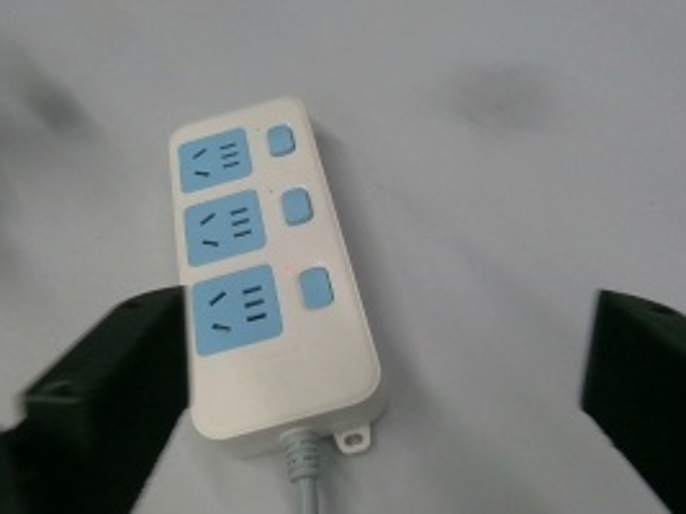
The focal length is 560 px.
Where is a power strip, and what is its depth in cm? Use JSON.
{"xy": [283, 366], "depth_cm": 20.2}
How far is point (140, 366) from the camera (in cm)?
8.0
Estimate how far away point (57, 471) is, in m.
0.07
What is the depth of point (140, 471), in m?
0.08
